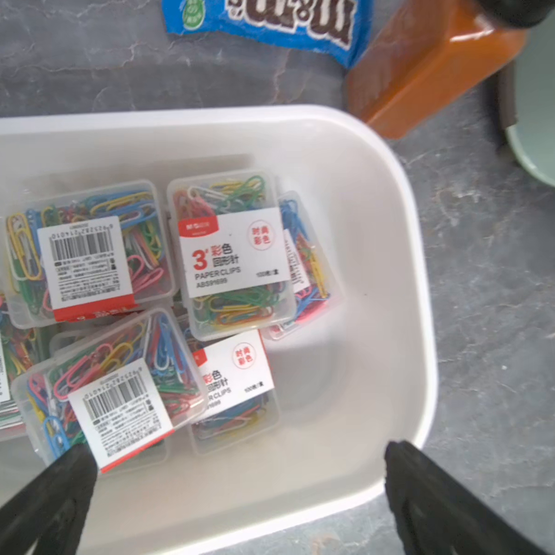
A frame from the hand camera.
**Question:** If the image gets a direction arrow showing which way the blue candy packet at (321,26) must move to reach the gripper, does it point right or left?
**Answer:** left

**Question:** If a fog effect that thickens with distance were added to this image, which of the black lid at (527,18) or the blue candy packet at (321,26) would look more washed out?
**Answer:** the blue candy packet

**Question:** If the blue candy packet at (321,26) stays put and the black lid at (527,18) is nudged so they separate, which way is the black lid at (527,18) nudged, left or right, as the camera sees it?
**Answer:** right

**Question:** Suppose both were swapped for identical balls at the same spots. Which ball would appear tinier, the blue candy packet at (321,26) or the black lid at (527,18)?
**Answer:** the blue candy packet

**Question:** If a pan meant to centre the black lid at (527,18) went the right way but far too far, which edge of the view would the black lid at (527,18) drift toward, right or left?
**Answer:** left

